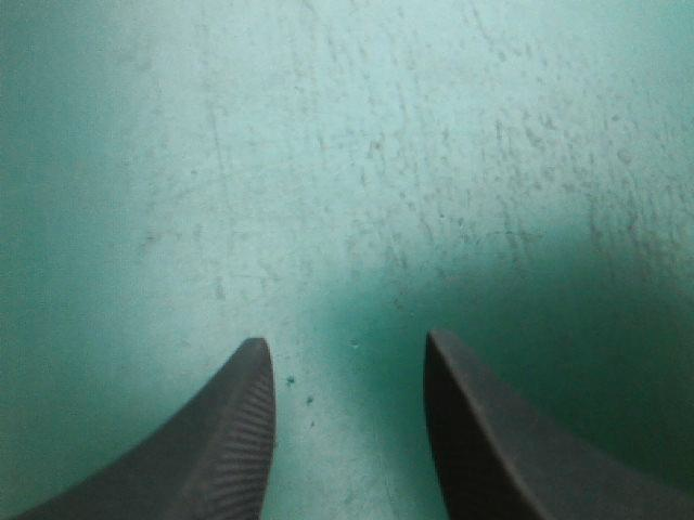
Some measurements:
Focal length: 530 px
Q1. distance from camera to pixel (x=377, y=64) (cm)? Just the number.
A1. 27.7

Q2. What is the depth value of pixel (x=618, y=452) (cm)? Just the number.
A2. 24.0

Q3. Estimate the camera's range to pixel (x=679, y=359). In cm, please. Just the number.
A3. 26.5

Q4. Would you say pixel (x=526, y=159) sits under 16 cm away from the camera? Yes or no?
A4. No

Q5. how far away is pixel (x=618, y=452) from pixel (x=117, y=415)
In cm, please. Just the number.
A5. 21.0

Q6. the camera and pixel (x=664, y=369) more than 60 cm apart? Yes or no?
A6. No

